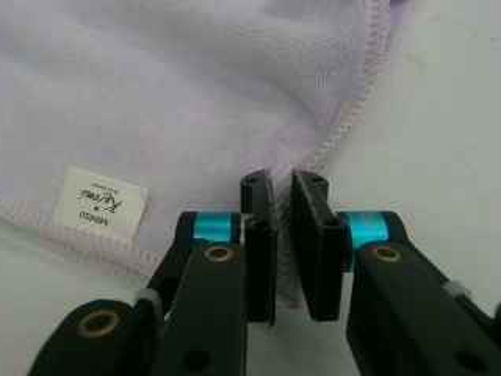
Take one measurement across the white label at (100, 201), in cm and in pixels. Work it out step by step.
Actual span ≈ 2.2 cm
Edge pixels: (91, 234), (108, 177)
Span in pixels = √((108 - 91)² + (234 - 177)²) = 59 px
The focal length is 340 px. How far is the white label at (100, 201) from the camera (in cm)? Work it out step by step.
Depth = focal length × actual span / span in pixels = 340 × 2.2 / 59 = 12.7 cm
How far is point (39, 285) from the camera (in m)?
0.107
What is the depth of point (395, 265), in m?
0.065
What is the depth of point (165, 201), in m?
0.104
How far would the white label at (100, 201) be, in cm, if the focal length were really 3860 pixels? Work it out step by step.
Depth = focal length × actual span / span in pixels = 3860 × 2.2 / 59 = 143.9 cm
